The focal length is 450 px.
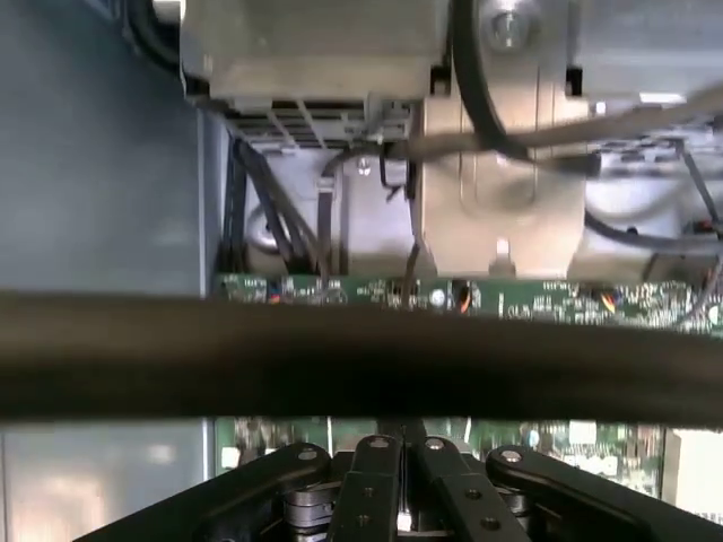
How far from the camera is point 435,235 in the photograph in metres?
0.13

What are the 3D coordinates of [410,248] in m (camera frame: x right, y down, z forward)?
(0.025, -0.014, 0.227)

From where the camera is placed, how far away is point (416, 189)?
5.56 inches

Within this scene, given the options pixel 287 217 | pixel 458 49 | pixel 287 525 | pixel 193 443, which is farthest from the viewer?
pixel 287 217

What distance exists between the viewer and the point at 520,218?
0.13 m

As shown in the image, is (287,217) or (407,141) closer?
(407,141)

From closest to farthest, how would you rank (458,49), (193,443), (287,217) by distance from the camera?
(458,49) → (193,443) → (287,217)

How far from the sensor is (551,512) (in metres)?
0.11

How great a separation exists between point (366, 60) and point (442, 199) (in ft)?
0.15

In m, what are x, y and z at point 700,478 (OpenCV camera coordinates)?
(0.163, 0.097, 0.213)

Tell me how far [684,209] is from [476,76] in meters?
0.19

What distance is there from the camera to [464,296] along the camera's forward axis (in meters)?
0.21

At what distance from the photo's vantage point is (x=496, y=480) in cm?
12.3

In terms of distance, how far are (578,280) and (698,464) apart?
0.347ft

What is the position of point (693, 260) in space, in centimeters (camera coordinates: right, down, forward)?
(16.2, -0.8, 21.6)

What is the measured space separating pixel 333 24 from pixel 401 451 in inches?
5.05

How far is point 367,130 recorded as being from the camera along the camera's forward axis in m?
0.17

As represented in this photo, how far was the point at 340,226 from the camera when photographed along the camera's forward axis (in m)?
0.23

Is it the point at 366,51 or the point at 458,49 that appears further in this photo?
the point at 366,51

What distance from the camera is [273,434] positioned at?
0.22 metres

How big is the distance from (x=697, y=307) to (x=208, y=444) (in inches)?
9.66

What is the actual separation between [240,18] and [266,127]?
47 mm
